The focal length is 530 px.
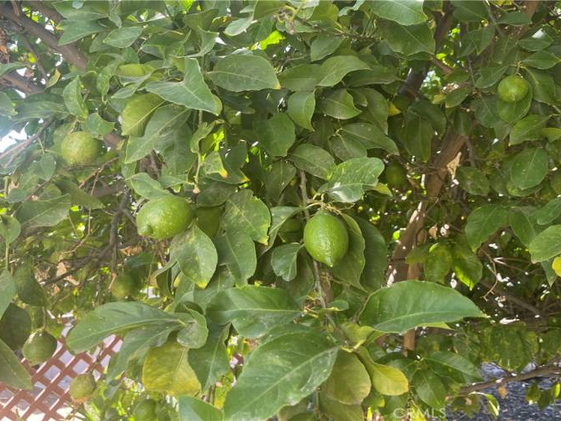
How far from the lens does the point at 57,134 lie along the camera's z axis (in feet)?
3.35

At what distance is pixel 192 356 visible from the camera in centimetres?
63

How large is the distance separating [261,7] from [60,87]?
690 millimetres

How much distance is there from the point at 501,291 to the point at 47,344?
1.53 metres

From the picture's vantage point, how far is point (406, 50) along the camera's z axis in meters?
0.90

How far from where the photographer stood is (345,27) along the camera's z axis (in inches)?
39.7

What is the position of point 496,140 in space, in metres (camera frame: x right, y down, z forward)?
(0.57, -0.18, 1.40)

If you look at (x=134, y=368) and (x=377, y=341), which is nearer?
(x=134, y=368)

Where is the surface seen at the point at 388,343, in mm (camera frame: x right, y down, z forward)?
(360, 439, 1761)

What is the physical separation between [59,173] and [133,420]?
0.61 metres

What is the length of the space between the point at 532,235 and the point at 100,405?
4.09 feet

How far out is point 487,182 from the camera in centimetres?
132

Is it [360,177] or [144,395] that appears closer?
[360,177]

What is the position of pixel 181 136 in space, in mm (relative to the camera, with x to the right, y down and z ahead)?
(-153, -113, 818)

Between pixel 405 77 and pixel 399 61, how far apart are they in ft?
1.01

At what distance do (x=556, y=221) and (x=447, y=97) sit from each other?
0.36m

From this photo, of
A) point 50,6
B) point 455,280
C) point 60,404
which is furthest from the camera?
point 60,404

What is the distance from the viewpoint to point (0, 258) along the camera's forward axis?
874mm

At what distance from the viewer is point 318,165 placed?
839mm

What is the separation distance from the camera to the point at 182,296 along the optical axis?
2.43 ft

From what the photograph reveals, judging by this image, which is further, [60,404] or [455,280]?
[60,404]

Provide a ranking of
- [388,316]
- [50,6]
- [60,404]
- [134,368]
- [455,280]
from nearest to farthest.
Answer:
[388,316] < [134,368] < [50,6] < [455,280] < [60,404]

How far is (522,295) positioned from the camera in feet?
7.15
